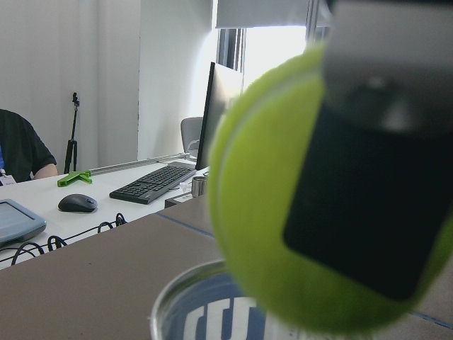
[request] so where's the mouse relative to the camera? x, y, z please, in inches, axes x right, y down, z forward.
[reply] [-17.4, 3.5, 37.6]
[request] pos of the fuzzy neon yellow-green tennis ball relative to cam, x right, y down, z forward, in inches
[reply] [0.4, -0.3, 4.4]
